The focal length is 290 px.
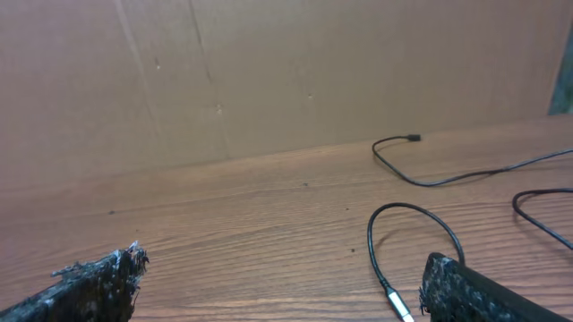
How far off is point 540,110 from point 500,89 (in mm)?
97

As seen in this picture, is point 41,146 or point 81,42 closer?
point 81,42

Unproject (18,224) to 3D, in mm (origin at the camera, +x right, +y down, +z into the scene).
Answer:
(-506, 125, 549)

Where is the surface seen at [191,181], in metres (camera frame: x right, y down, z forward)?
(-0.188, 0.044, 0.589)

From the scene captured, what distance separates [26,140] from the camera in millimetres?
665

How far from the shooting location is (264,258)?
0.357 meters

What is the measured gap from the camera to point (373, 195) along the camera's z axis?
43.6 centimetres

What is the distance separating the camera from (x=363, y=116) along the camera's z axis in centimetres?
59.7

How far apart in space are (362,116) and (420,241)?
319 mm

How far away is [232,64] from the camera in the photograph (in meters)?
0.571

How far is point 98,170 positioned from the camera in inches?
26.98

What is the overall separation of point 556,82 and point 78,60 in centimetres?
93.9

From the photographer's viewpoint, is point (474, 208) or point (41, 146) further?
point (41, 146)

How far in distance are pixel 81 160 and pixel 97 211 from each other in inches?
8.12

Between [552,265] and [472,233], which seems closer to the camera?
[552,265]

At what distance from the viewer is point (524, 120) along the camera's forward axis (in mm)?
575

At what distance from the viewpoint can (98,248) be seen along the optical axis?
435 millimetres

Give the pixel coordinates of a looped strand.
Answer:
(412, 207)
